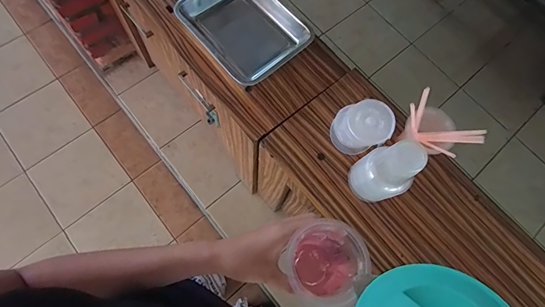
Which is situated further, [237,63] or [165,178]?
[165,178]

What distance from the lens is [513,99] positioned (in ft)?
4.68

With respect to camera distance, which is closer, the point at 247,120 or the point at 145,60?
the point at 247,120

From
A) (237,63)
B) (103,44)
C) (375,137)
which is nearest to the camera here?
(375,137)

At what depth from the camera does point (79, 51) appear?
55.06 inches

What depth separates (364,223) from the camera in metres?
0.69

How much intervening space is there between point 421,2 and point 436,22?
5.02 inches

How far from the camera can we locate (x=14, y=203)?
4.201 feet

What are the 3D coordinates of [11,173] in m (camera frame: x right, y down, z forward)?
(-0.989, 0.071, 1.297)

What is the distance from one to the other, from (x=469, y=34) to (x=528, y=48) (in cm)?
28.4

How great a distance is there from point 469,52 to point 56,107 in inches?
72.46

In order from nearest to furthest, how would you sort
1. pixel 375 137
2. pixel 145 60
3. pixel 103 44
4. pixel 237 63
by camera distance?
pixel 375 137, pixel 237 63, pixel 103 44, pixel 145 60

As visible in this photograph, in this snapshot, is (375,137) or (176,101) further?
(176,101)

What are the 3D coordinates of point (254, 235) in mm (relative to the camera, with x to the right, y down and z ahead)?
(-20, 88, 371)

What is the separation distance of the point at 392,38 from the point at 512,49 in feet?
1.90

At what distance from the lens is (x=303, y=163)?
27.76 inches

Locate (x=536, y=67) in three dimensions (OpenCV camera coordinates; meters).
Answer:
(1.232, -0.403, 1.503)

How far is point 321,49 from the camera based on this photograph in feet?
2.48

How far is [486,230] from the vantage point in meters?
0.69

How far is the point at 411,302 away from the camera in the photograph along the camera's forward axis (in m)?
0.26

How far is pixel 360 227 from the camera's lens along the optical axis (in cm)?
69.3

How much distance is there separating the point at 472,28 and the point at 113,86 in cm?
165.2

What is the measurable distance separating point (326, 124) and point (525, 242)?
1.556 ft
